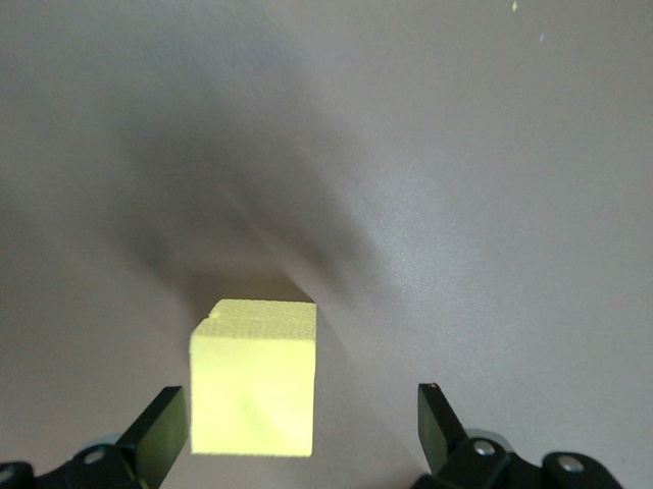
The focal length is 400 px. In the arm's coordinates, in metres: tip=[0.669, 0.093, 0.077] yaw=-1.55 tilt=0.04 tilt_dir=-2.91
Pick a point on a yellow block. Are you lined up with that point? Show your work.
Yellow block: pixel (252, 376)
Going straight down, the gripper lands at: (304, 368)
Offset right in the picture ≈ -0.024 m
Offset up in the picture ≈ -0.004 m
Picture right, in the arm's axes = (cos(yaw), sin(yaw)) = (cos(-1.55), sin(-1.55)) = (0.021, -1.000)
Picture up, in the arm's axes = (-sin(yaw), cos(yaw)) = (1.000, 0.021)
Move = offset right * picture right + offset up * picture up = -0.024 * (0.021, -1.000) + (-0.004) * (1.000, 0.021) = (-0.005, 0.024) m
Goal = tip + move = (0.669, 0.093) + (-0.005, 0.024) = (0.664, 0.117) m
Distance to move = sqrt((-0.005)^2 + 0.024^2) = 0.025 m
Lined up (within 0.02 m)? 0.025 >= 0.02, so no
